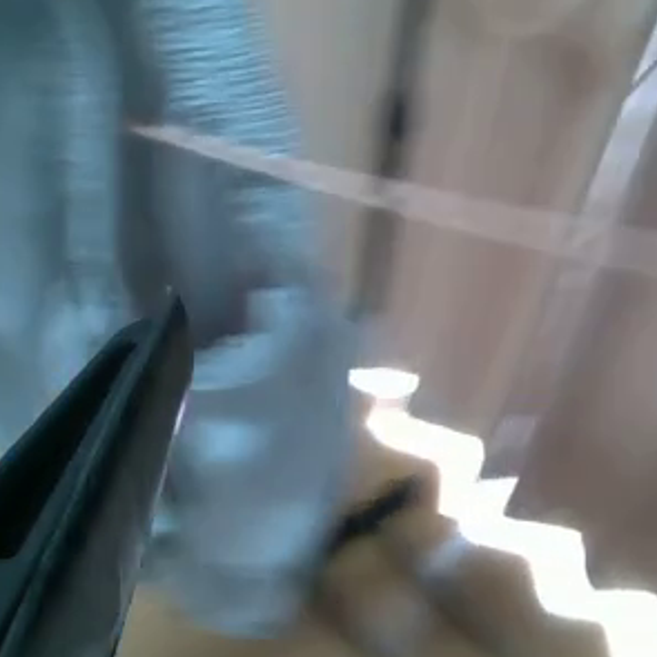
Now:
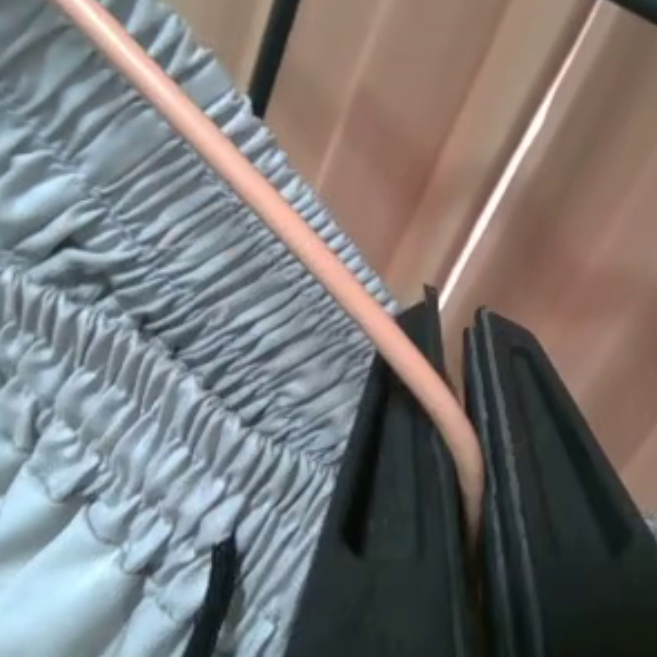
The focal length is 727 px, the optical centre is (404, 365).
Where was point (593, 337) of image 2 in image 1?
out of view
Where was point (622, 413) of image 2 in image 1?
out of view
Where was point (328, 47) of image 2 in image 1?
out of view
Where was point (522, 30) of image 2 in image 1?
out of view
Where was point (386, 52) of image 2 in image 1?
out of view
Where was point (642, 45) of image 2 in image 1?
out of view
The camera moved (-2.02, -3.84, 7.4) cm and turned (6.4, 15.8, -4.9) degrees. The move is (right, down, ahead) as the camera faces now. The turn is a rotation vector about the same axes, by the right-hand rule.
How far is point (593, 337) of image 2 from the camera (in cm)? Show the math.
In image 1: out of view, so can't triangulate
Depth ≈ 71.3 cm
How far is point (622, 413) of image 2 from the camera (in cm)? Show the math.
In image 1: out of view, so can't triangulate
Depth ≈ 72.6 cm
